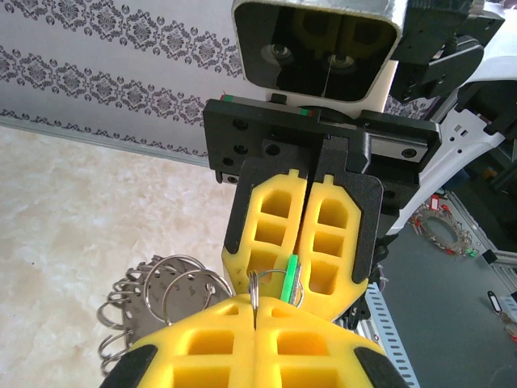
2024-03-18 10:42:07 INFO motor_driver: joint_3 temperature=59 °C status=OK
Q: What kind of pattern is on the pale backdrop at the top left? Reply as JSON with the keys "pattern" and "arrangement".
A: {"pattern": "dark ornamental motifs", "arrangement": "repeating rows"}
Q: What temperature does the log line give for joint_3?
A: 59 °C
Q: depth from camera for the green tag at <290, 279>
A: Approximately 3.9 inches.
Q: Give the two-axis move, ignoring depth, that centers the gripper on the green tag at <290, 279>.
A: 0.4 inches to the right and 0.2 inches up in the end effector's frame.
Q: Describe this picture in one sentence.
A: Two robot grippers with yellow fingers meet over a pale marbled surface, with metal rings and a small green piece between them and more metal rings lying to the left.
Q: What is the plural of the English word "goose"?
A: Geese
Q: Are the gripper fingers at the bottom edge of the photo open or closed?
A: Closed, or nearly so
